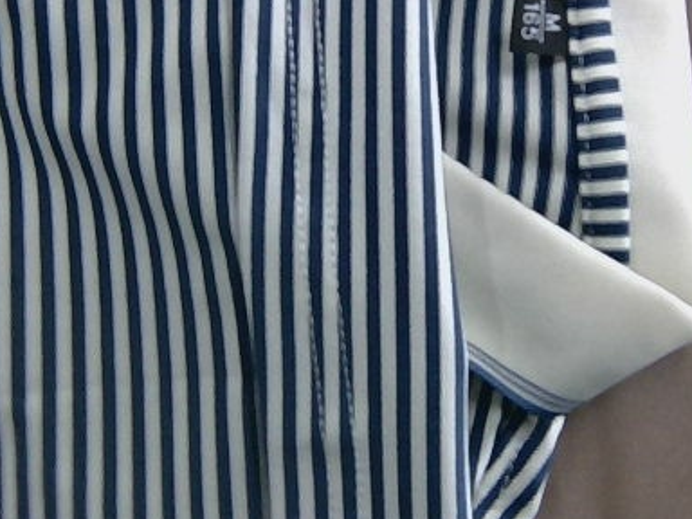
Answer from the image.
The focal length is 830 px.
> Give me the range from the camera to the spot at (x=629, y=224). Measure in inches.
About 7.4in.
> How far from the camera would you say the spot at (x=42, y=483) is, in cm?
About 19.3cm.
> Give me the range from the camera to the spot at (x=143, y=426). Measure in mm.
About 194mm.
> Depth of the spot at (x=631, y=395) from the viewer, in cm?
About 19.8cm.
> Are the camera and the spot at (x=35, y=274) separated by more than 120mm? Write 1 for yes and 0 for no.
1
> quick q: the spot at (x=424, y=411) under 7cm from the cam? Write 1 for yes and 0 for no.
0
